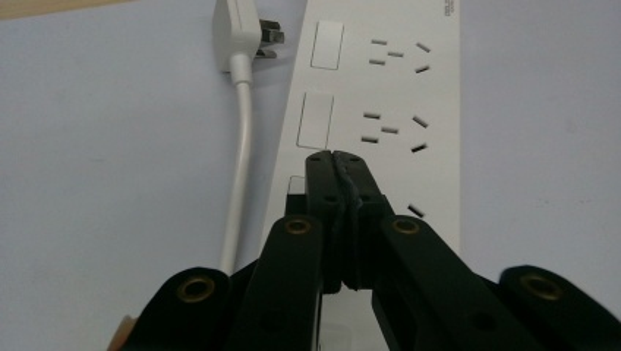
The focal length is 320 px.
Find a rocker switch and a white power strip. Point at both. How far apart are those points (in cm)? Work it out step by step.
Rocker switch: at (315, 120), depth ≈ 15.4 cm
White power strip: at (381, 95), depth ≈ 16.0 cm
Difference across the image ≈ 3.6 cm
Depth difference = 16.0 - 15.4 = 0.6 cm
Total distance = sqrt(difference across the image^2 + depth difference^2) = sqrt(3.6^2 + 0.6^2) = 3.6 cm
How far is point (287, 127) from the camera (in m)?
0.153
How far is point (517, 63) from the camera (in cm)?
19.6
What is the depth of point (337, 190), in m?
0.087
